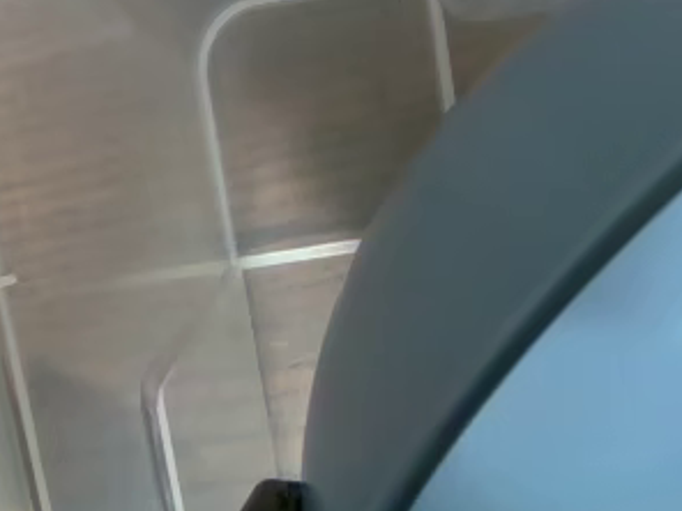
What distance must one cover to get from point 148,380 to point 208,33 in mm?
105

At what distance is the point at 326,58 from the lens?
21.6cm

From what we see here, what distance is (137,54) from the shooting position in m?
0.21

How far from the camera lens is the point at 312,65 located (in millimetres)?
216

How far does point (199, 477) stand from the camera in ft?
0.76

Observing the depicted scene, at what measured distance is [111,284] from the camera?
0.719ft

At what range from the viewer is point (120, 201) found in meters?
0.22

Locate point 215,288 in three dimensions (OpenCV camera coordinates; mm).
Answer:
(-38, 10, 223)

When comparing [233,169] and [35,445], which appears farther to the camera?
[233,169]

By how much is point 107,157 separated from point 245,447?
9.7 cm

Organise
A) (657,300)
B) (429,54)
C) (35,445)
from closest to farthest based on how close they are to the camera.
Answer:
(35,445)
(657,300)
(429,54)

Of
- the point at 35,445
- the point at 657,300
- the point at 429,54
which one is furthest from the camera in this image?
the point at 429,54

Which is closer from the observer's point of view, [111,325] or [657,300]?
[657,300]

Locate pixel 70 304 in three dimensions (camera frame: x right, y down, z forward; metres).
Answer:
(-0.082, 0.015, 0.220)

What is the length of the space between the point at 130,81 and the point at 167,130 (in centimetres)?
1.7

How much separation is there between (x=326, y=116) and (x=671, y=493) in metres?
0.13

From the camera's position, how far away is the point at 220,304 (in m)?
0.22

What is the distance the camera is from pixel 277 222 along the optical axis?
8.71 inches

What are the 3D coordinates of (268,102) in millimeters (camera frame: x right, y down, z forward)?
(-22, -45, 217)

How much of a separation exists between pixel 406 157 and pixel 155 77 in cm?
7.6

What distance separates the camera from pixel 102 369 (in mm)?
222
